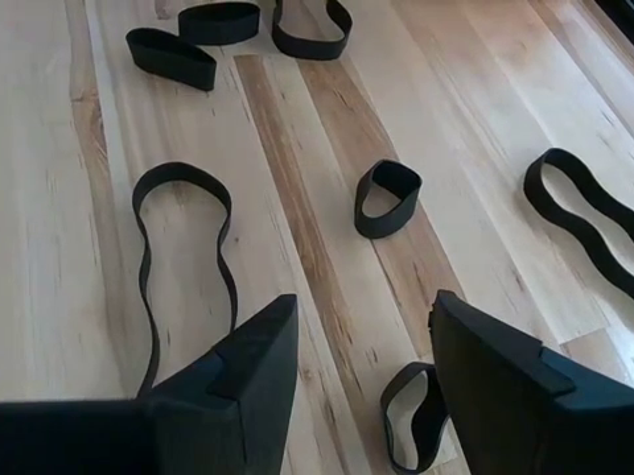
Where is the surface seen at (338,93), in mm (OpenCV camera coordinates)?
(16, -102, 303)

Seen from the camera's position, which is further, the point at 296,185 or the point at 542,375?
the point at 296,185

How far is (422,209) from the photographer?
0.883 ft

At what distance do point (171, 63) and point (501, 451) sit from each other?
27.4cm

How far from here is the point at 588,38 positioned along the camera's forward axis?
41.0 centimetres

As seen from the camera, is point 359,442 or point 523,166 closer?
point 359,442

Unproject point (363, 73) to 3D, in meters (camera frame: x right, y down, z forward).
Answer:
(0.035, -0.123, 0.319)

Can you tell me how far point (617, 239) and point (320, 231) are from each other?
0.696 feet

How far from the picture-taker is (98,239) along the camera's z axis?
21.8 cm

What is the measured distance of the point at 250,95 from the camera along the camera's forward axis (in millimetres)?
285

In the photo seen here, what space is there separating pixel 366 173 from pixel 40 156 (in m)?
0.18

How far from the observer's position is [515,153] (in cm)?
31.2

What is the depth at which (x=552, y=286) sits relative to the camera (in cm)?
26.1

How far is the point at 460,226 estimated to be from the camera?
26.9cm

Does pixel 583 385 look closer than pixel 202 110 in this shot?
Yes

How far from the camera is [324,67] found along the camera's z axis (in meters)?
0.31

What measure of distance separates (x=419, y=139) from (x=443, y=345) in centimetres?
22.8

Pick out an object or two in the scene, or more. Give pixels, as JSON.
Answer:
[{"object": "long band", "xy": [184, 264]}]
